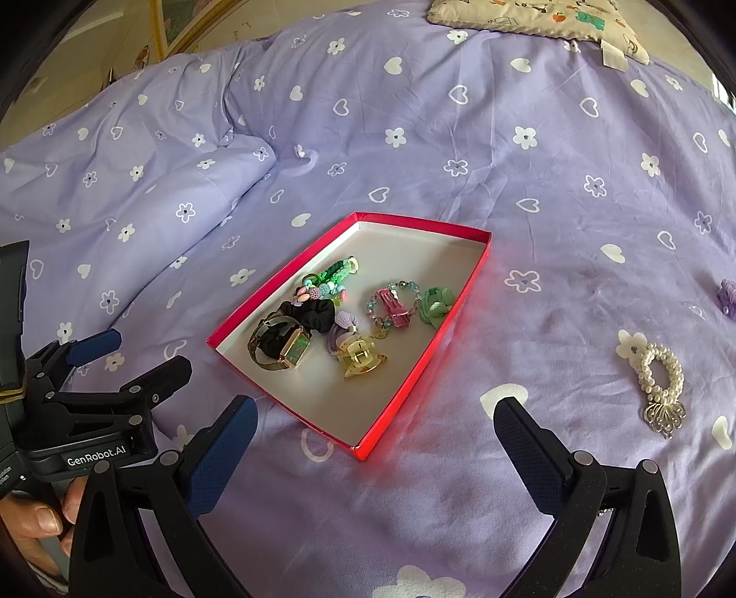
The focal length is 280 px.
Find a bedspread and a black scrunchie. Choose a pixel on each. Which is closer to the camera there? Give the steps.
Bedspread: at (157, 204), depth ≈ 43.5 cm
Black scrunchie: at (315, 314), depth ≈ 27.4 cm
Compare the depths: 27.4 < 43.5
Closer to the camera: black scrunchie
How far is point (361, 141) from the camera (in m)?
0.500
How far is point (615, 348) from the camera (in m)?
0.183
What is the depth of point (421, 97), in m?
0.393
